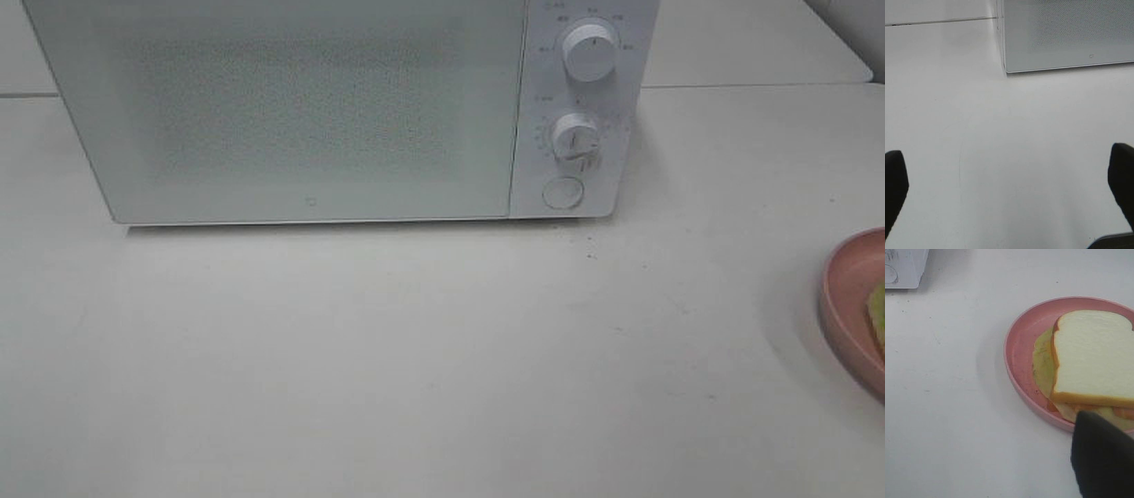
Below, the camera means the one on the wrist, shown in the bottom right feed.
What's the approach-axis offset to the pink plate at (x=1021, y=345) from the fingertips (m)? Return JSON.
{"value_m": 0.323}
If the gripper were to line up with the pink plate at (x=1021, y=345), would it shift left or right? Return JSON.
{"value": "right"}
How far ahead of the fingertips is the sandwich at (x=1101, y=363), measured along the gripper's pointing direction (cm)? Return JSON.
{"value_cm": 24.4}
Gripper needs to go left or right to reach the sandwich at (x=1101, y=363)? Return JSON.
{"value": "right"}
